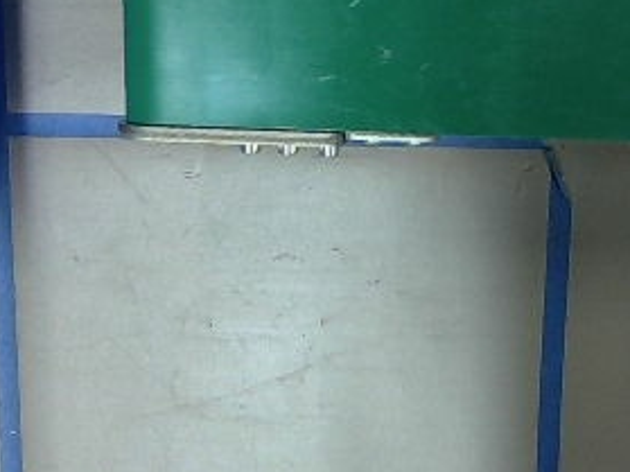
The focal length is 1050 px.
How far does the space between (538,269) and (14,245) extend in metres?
0.227

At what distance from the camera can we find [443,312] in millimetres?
458

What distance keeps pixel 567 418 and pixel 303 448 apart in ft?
0.390

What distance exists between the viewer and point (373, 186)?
1.477ft

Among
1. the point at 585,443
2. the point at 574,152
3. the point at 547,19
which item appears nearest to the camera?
the point at 547,19

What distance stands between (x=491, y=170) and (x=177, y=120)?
0.137m

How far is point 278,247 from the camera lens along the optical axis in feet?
1.517

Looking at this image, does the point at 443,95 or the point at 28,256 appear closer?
the point at 443,95

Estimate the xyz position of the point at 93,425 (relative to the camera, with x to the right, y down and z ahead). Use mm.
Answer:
(-97, 84, 493)

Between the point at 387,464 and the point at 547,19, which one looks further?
the point at 387,464

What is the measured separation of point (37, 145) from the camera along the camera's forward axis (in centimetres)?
46.7

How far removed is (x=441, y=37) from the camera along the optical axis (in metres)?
0.364

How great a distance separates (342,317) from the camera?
1.527 ft

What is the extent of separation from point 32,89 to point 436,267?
0.611ft

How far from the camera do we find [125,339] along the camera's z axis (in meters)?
0.482

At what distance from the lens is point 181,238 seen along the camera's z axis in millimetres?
467

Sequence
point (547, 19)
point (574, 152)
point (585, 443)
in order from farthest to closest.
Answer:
point (585, 443) > point (574, 152) > point (547, 19)

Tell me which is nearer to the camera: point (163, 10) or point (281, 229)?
point (163, 10)

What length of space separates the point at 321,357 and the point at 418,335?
0.145 feet

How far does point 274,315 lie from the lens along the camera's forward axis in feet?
1.541

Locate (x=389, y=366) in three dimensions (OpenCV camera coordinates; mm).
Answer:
(33, 58, 468)

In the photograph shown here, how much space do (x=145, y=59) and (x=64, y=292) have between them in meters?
0.140

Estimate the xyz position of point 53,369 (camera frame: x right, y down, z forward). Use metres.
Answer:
(-0.113, 0.058, 0.489)
